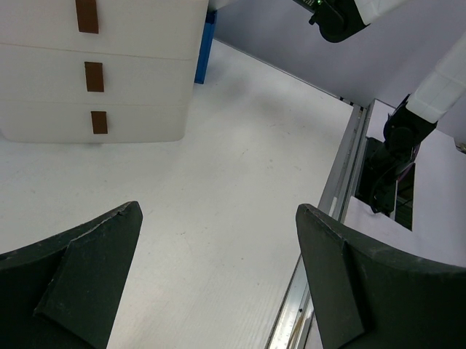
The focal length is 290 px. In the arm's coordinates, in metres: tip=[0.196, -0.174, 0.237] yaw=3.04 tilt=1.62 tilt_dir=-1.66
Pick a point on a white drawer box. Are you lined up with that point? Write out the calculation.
White drawer box: pixel (34, 74)
Spot straight below the gripper: (176, 326)
Error right in the picture ≈ -0.212 m
Error up in the picture ≈ 0.231 m
Picture right, in the arm's axes = (cos(yaw), sin(yaw)) = (cos(3.04), sin(3.04)) = (-0.995, 0.101)
Picture up, in the arm's axes = (-sin(yaw), cos(yaw)) = (-0.101, -0.995)
Move = error right × picture right + error up × picture up = -0.212 × (-0.995, 0.101) + 0.231 × (-0.101, -0.995) = (0.188, -0.251) m
Goal = tip + move = (0.196, -0.174) + (0.188, -0.251) = (0.384, -0.425) m
Distance to move = √(0.188² + (-0.251)²) = 0.314 m
Lined up (within 0.02 m)? 0.314 ≥ 0.02, so no
